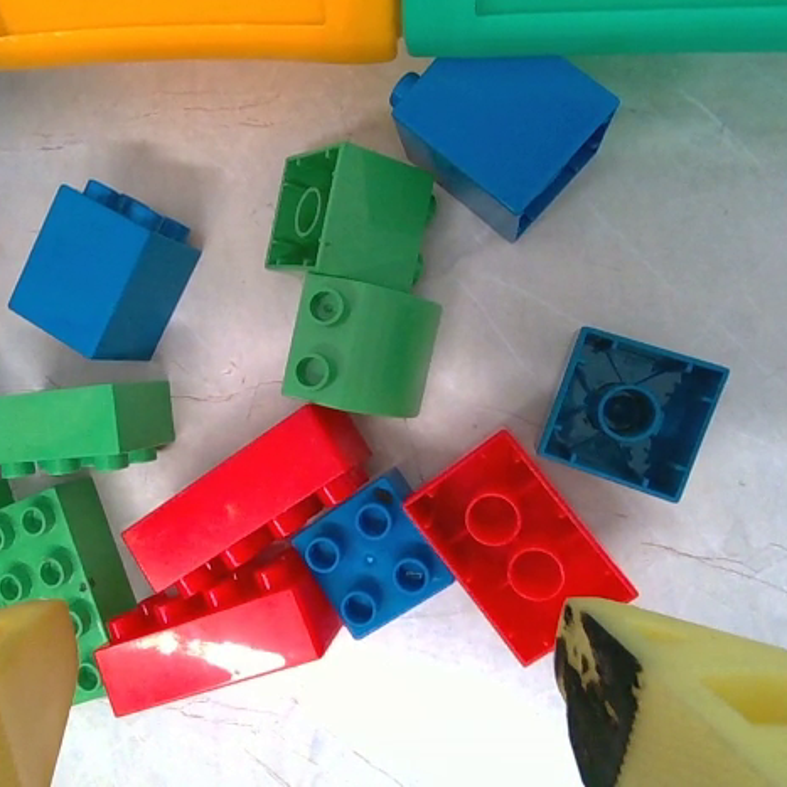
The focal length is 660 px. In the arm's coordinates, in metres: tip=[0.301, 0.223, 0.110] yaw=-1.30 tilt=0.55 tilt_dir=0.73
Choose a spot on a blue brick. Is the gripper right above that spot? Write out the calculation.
Blue brick: at (636, 403)
Spot straight below the gripper: (394, 530)
Gap right in the picture ~ 0.056 m
Gap up in the picture ~ 0.031 m
Picture right, in the arm's axes = (cos(yaw), sin(yaw)) = (cos(-1.30), sin(-1.30)) = (0.267, -0.964)
Picture up, in the arm's axes = (-sin(yaw), cos(yaw)) = (0.964, 0.267)
Move = gap right * picture right + gap up * picture up = 0.056 * (0.267, -0.964) + 0.031 * (0.964, 0.267) = (0.045, -0.046) m
New position = tip + move = (0.301, 0.223) + (0.045, -0.046) = (0.346, 0.177) m
Length of the move = sqrt(0.045**2 + (-0.046)**2) = 0.064 m
Lined up (within 0.02 m)? 0.064 >= 0.02, so no
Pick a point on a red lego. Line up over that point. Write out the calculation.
Red lego: at (508, 535)
Spot straight below the gripper: (394, 530)
Gap right in the picture ~ 0.027 m
Gap up in the picture ~ 0.000 m
Picture right, in the arm's axes = (cos(yaw), sin(yaw)) = (cos(-1.30), sin(-1.30)) = (0.267, -0.964)
Picture up, in the arm's axes = (-sin(yaw), cos(yaw)) = (0.964, 0.267)
Move = gap right * picture right + gap up * picture up = 0.027 * (0.267, -0.964) + 0.000 * (0.964, 0.267) = (0.007, -0.026) m
New position = tip + move = (0.301, 0.223) + (0.007, -0.026) = (0.308, 0.197) m
Length of the move = sqrt(0.007**2 + (-0.026)**2) = 0.027 m
Lined up to begin with (within 0.02 m)? 0.027 >= 0.02, so no
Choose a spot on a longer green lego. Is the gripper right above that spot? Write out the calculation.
Longer green lego: at (107, 428)
Spot straight below the gripper: (394, 530)
Gap right in the picture ~ -0.075 m
Gap up in the picture ~ 0.026 m
Picture right, in the arm's axes = (cos(yaw), sin(yaw)) = (cos(-1.30), sin(-1.30)) = (0.267, -0.964)
Picture up, in the arm's axes = (-sin(yaw), cos(yaw)) = (0.964, 0.267)
Move = gap right * picture right + gap up * picture up = -0.075 * (0.267, -0.964) + 0.026 * (0.964, 0.267) = (0.005, 0.079) m
New position = tip + move = (0.301, 0.223) + (0.005, 0.079) = (0.306, 0.302) m
Length of the move = sqrt(0.005**2 + 0.079**2) = 0.079 m
Lined up (within 0.02 m)? 0.079 >= 0.02, so no
